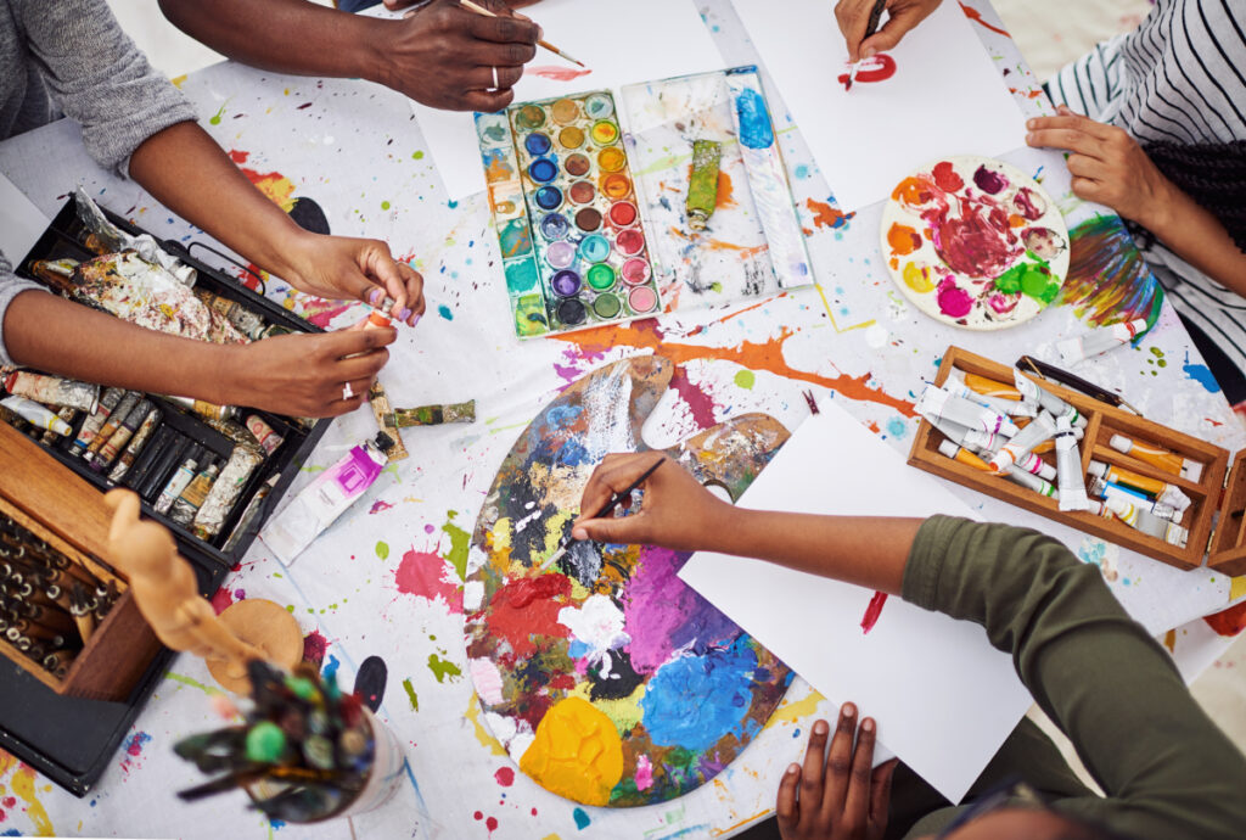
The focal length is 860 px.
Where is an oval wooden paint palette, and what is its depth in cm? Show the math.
Position in the image: (610, 611)
Edge pixels: (594, 371), (628, 805)
Size in the image = √((628 - 594)² + (805 - 371)²) = 435 px
Real size ≈ 33.8 cm
Depth = focal length · real size / size in the image = 860 · 33.8 / 435 = 66.8 cm
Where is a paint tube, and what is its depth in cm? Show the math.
Position in the image: (325, 499)
Edge pixels: (273, 549), (391, 437)
Size in the image = √((391 - 273)² + (549 - 437)²) = 163 px
Real size ≈ 13.0 cm
Depth = focal length · real size / size in the image = 860 · 13.0 / 163 = 68.6 cm
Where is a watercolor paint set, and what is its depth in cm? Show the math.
Position in the image: (640, 202)
Edge pixels: (494, 217), (787, 188)
Size in the image = √((787 - 494)² + (217 - 188)²) = 294 px
Real size ≈ 25.8 cm
Depth = focal length · real size / size in the image = 860 · 25.8 / 294 = 75.5 cm
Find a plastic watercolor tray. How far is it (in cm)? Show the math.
Position in the image: (566, 213)
Edge pixels: (540, 101), (590, 325)
Size in the image = √((590 - 540)² + (325 - 101)²) = 230 px
Real size ≈ 20.0 cm
Depth = focal length · real size / size in the image = 860 · 20.0 / 230 = 74.8 cm
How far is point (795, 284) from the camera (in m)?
0.737
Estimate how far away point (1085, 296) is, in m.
0.734
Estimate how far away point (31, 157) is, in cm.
74.7
